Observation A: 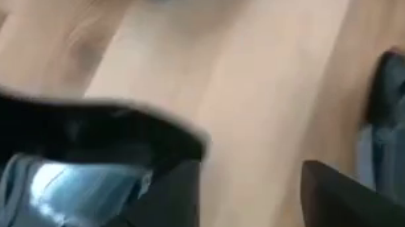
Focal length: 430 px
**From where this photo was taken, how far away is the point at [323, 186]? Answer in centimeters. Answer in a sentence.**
The point at [323, 186] appears at a camera distance of 8.9cm.

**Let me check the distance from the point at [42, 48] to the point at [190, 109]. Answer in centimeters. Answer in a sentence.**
The vector from the point at [42, 48] to the point at [190, 109] has a length of 6.5cm.

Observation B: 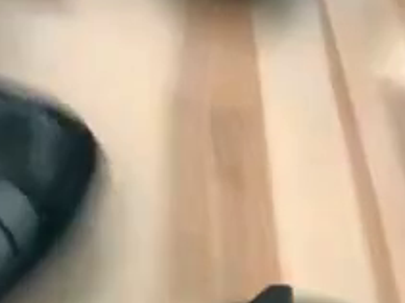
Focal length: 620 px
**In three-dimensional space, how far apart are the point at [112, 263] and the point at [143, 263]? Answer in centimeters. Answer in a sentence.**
The distance from the point at [112, 263] to the point at [143, 263] is 1.0cm.

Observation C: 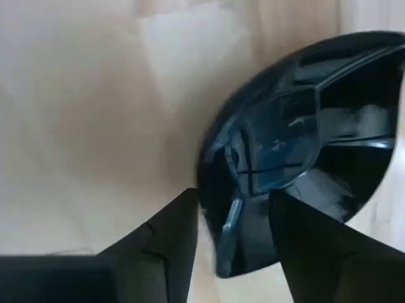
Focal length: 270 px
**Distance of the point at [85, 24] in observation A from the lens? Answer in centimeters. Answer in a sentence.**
The camera sees the point at [85, 24] in observation A at a depth of 18.0cm.

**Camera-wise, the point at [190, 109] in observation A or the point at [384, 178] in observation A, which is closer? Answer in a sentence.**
Weighing the point at [190, 109] in observation A against the point at [384, 178] in observation A for camera distance, the nearer is the point at [384, 178] in observation A.

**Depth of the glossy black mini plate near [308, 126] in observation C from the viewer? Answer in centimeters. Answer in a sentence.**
Along the camera's viewing axis, the glossy black mini plate near [308, 126] in observation C is 10.5cm out.

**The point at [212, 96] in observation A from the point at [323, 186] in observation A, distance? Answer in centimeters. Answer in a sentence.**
Measured point to point, the point at [212, 96] in observation A and the point at [323, 186] in observation A are 9.2cm apart.

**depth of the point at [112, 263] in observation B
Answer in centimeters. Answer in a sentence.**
The point at [112, 263] in observation B has a depth from the camera of 20.5cm.

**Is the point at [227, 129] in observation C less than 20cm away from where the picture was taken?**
yes

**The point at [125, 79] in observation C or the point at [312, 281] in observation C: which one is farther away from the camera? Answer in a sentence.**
Between the point at [125, 79] in observation C and the point at [312, 281] in observation C, the object deeper in the scene is the point at [125, 79] in observation C.

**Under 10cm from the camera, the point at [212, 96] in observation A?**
no

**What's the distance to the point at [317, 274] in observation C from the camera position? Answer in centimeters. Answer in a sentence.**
The z-distance from the camera to the point at [317, 274] in observation C is 6.8cm.

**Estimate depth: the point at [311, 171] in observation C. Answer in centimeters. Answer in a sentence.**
From the lens, the point at [311, 171] in observation C is about 11.2cm away.

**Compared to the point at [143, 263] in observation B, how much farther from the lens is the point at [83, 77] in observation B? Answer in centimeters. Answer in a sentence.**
Relative to the point at [143, 263] in observation B, the point at [83, 77] in observation B is further back by 6.6cm.

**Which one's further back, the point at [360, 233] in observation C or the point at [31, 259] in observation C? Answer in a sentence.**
Given the point at [360, 233] in observation C and the point at [31, 259] in observation C, the farther one from the lens is the point at [360, 233] in observation C.

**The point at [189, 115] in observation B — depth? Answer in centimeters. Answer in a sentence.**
The depth of the point at [189, 115] in observation B is 26.5cm.

